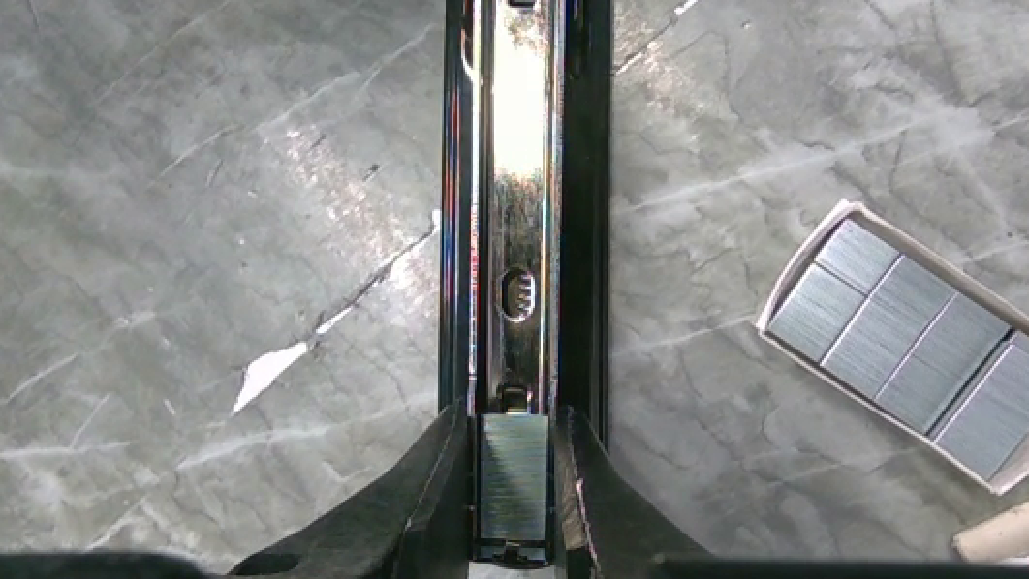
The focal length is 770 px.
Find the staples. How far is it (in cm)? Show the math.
Pixel: (512, 475)
Edges: (511, 544), (515, 413)
Apparent size = sqrt((515 - 511)**2 + (544 - 413)**2) = 131 px
True size ~ 2.3 cm
Distance from the camera = focal length * true size / apparent size = 770 * 2.3 / 131 = 13.5 cm
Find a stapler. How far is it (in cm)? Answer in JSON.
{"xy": [518, 163], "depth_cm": 13.3}
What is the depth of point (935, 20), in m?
0.148
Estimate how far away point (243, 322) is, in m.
0.176
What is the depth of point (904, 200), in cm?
15.2
